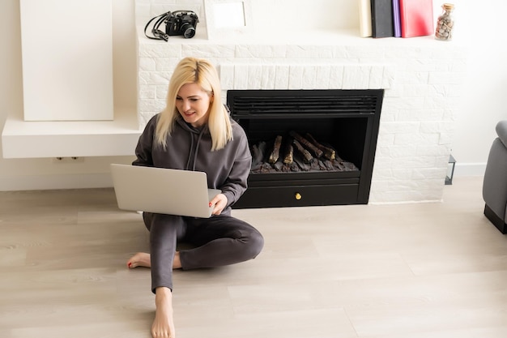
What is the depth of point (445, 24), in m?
3.38
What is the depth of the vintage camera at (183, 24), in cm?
316.0
